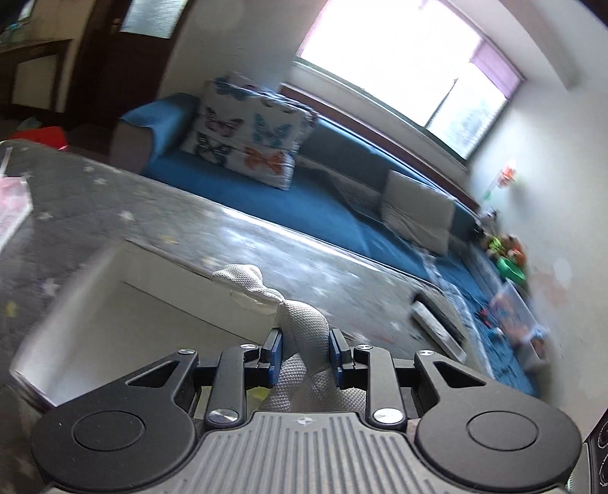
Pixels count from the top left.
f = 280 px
[request] Estimate depth: the surface at x=414, y=240.
A) 0.9 meters B) 1.8 meters C) 3.5 meters D) 6.8 meters
[reply] B)
[request] Estimate the camera's range to the surface at x=440, y=201.
A) 1.8 meters B) 0.8 meters C) 1.2 meters
[reply] A)
[request] the surface at x=325, y=137 or the surface at x=96, y=317 nearer to camera
A) the surface at x=96, y=317 B) the surface at x=325, y=137
[reply] A)
[request] What distance separates the surface at x=302, y=116 from the surface at x=325, y=137 (meters)?
[reply] 0.3 meters
[request] Could you estimate how far the surface at x=199, y=264 is from the camera?
A) 2.4 meters B) 1.3 meters C) 0.4 meters D) 0.7 meters
[reply] C)
[request] Could you figure out which of the surface at x=407, y=178 and the surface at x=302, y=116 is farther away?
A) the surface at x=302, y=116 B) the surface at x=407, y=178
[reply] B)
